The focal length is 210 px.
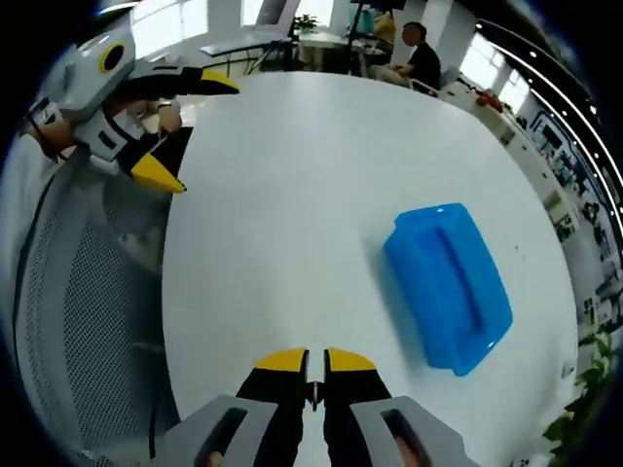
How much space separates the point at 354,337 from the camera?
181 millimetres

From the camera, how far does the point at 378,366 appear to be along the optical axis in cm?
17.0

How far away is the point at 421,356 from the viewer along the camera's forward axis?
176 millimetres

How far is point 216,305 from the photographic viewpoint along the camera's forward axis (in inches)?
7.03

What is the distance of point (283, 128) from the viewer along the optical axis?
30.6 centimetres

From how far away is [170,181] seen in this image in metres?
0.120

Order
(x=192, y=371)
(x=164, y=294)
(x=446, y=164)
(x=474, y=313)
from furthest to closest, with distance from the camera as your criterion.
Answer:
(x=446, y=164) > (x=474, y=313) > (x=164, y=294) > (x=192, y=371)

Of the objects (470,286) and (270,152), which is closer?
(470,286)

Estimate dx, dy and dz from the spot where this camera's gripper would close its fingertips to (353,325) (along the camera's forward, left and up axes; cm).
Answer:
(6.0, -3.4, -1.2)

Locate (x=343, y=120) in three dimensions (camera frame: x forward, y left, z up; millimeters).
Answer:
(340, -56, 250)

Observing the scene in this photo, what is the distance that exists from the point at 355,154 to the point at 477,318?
11.74 inches

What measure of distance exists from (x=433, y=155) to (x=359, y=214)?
258 millimetres

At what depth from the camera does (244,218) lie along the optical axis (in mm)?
222

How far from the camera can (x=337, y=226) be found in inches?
9.10

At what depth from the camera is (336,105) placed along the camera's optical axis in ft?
1.211

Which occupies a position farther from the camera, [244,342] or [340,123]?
[340,123]

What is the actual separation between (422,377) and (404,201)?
225 millimetres

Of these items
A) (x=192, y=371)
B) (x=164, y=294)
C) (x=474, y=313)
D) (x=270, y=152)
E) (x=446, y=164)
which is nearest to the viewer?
(x=192, y=371)

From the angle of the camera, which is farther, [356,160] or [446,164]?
[446,164]

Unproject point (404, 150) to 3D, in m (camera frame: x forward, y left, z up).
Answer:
(0.322, -0.166, 0.182)

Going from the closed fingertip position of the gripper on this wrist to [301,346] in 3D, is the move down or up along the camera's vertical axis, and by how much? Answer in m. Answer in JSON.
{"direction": "down", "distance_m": 0.028}

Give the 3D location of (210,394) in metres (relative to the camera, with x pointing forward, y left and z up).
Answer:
(0.140, 0.097, -0.137)

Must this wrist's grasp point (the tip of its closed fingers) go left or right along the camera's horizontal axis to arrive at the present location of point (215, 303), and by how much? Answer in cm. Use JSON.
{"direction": "left", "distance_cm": 10.0}

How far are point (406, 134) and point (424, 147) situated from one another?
4.8 cm

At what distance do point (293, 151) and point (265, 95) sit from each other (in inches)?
9.48

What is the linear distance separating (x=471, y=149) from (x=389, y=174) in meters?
0.393

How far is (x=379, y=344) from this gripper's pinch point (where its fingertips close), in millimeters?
87
